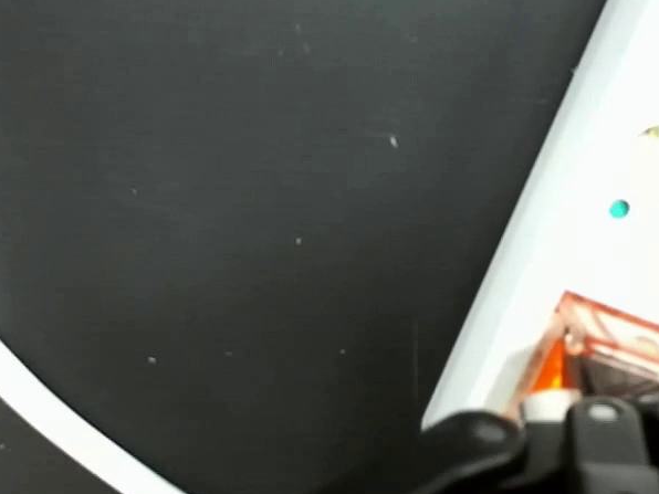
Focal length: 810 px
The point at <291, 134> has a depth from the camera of 196 mm.
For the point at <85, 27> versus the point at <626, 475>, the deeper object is the point at <85, 27>.
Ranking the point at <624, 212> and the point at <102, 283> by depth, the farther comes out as the point at <102, 283>.
